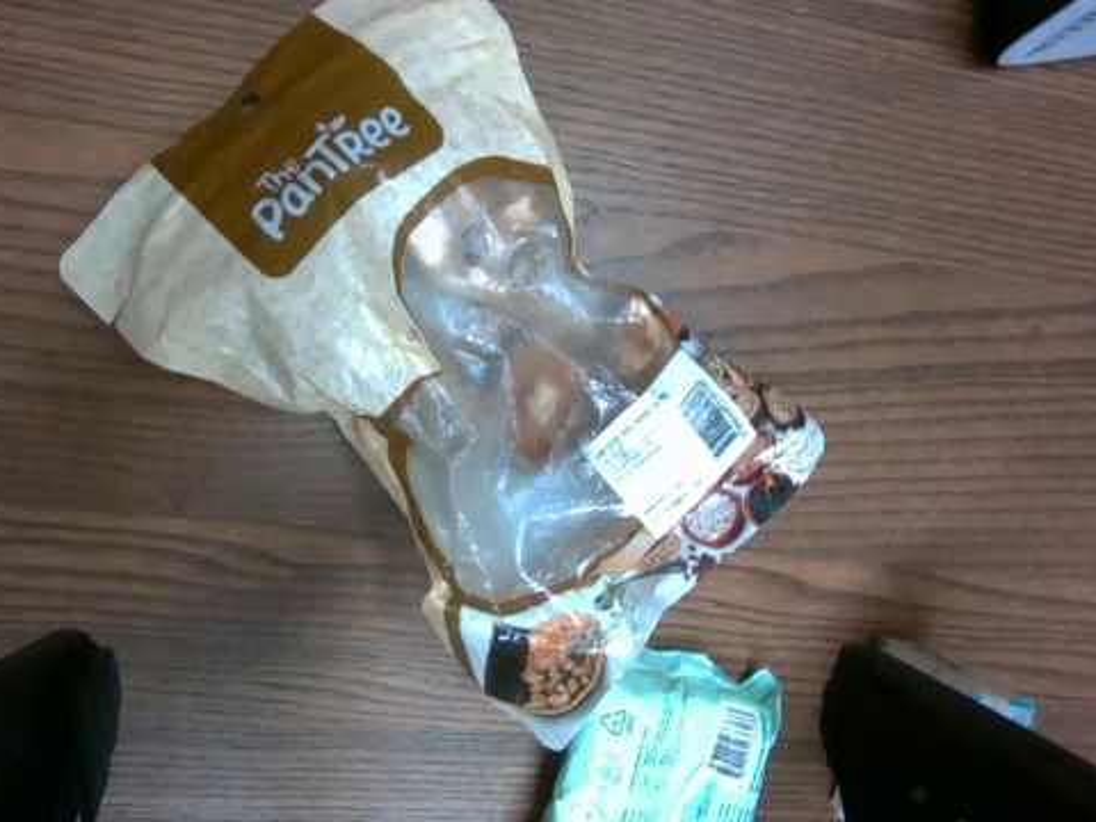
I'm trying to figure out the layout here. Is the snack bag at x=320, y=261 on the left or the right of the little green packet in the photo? Left.
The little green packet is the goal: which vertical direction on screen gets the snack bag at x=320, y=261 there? Down.
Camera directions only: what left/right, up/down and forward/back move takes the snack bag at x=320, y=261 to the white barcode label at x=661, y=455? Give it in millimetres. Right by 100 millimetres, down by 54 millimetres, forward by 33 millimetres.
